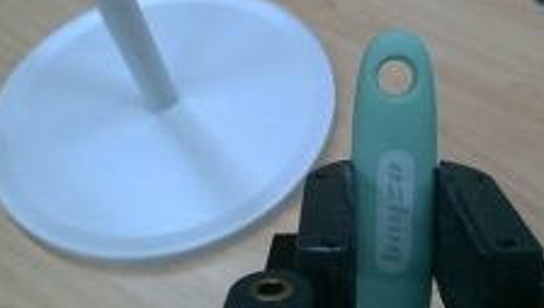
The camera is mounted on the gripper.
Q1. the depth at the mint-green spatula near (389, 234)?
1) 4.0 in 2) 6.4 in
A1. 1

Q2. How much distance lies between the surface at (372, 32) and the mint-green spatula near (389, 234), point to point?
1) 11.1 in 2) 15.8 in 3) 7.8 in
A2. 1

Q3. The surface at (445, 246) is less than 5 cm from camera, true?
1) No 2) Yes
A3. 1

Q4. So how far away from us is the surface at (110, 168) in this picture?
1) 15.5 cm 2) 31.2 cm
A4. 2

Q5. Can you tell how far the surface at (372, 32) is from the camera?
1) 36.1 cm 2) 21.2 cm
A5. 1

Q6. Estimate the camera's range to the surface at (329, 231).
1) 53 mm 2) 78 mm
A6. 2

